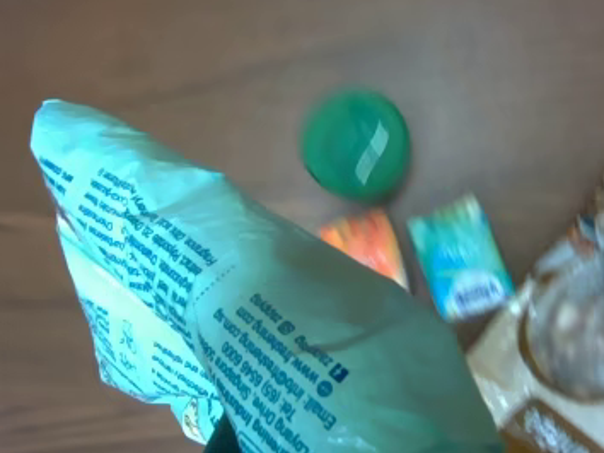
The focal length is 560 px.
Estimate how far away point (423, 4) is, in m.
0.41
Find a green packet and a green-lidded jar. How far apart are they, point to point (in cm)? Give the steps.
Green packet: pixel (463, 265), depth ≈ 37.4 cm
Green-lidded jar: pixel (357, 142), depth ≈ 33.2 cm
Gap in the image plane ≈ 10.7 cm
Depth gap = 37.4 - 33.2 = 4.2 cm
Distance = √(gap in the image plane² + depth gap²) = √(10.7² + 4.2²) = 11.5 cm
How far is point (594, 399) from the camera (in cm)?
34.3
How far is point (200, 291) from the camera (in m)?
0.08
